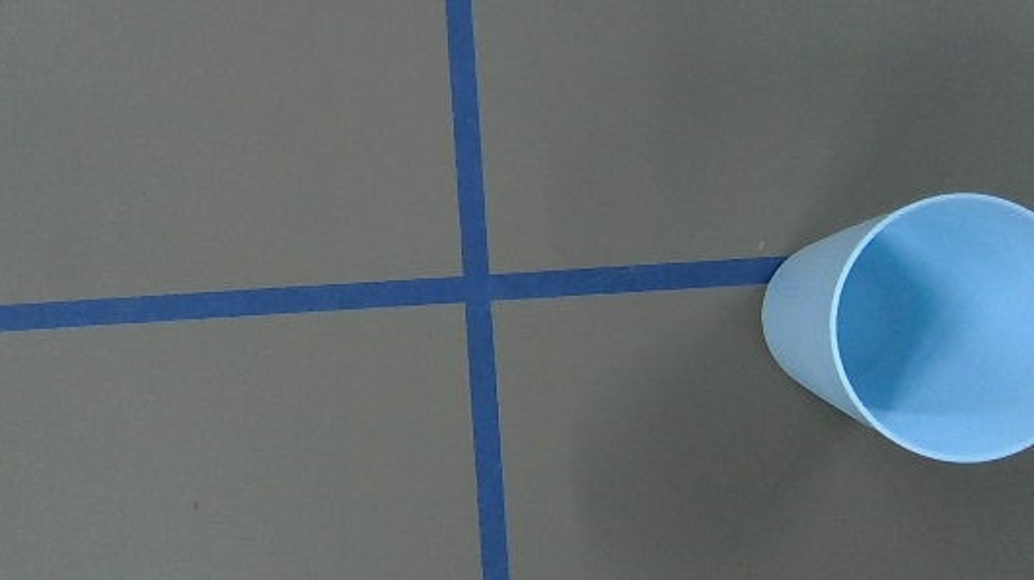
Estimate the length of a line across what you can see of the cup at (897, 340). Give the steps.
Real size: about 7.6 cm
Edge pixels: (897, 211), (897, 442)
Apparent size = 442 - 211 = 231 px
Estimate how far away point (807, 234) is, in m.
0.340
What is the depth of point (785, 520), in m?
0.338
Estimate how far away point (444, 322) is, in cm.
34.1
